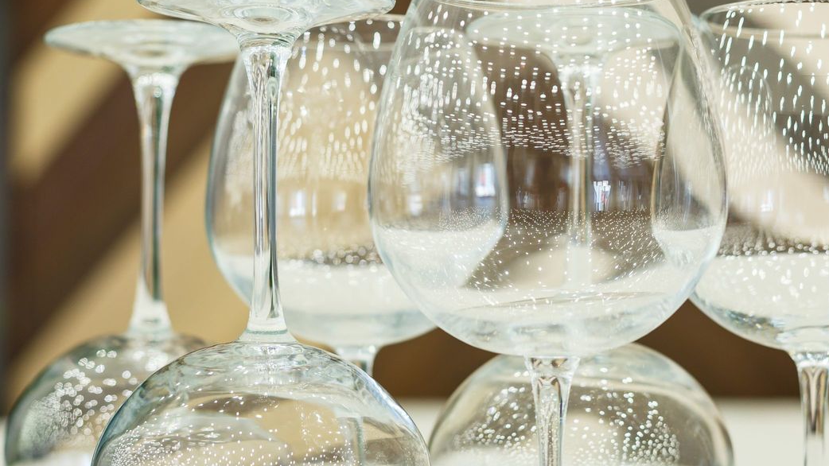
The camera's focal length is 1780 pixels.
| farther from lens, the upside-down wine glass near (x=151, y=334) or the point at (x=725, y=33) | the upside-down wine glass near (x=151, y=334) |
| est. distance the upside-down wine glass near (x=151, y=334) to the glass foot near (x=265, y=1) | 8 inches |
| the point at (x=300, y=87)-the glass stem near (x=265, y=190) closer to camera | the glass stem near (x=265, y=190) |
